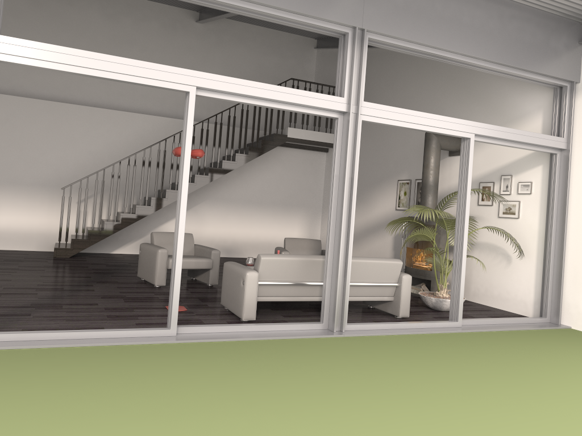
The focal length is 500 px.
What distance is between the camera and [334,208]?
510cm

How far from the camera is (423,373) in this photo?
3.92 metres

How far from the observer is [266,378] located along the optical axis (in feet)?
11.6

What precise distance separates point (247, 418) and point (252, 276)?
238cm

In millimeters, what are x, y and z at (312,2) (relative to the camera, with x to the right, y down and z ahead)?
(204, -1882, 4830)

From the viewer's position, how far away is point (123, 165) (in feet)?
34.9

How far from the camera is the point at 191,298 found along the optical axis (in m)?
6.28

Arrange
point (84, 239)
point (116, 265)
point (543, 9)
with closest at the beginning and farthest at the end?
point (543, 9), point (116, 265), point (84, 239)

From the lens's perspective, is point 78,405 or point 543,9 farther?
point 543,9

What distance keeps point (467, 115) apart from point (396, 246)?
2.82 meters

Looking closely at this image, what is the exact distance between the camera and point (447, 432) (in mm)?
2858

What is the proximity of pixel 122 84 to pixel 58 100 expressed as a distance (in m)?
1.42

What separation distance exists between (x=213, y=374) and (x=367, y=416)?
1.13 meters

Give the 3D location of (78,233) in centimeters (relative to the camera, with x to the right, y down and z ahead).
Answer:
(-435, 72, 1028)

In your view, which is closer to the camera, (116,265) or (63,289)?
(63,289)

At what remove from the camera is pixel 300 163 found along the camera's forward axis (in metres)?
12.3

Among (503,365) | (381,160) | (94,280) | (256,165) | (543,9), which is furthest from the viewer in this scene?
(256,165)

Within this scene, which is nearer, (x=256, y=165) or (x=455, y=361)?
(x=455, y=361)

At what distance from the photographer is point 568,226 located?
6345 millimetres

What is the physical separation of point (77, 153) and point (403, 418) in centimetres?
910

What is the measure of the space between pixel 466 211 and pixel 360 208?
17.1ft

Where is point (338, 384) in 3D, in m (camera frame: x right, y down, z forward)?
(0.33, 1.30, 3.54)

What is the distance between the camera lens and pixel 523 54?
595 centimetres
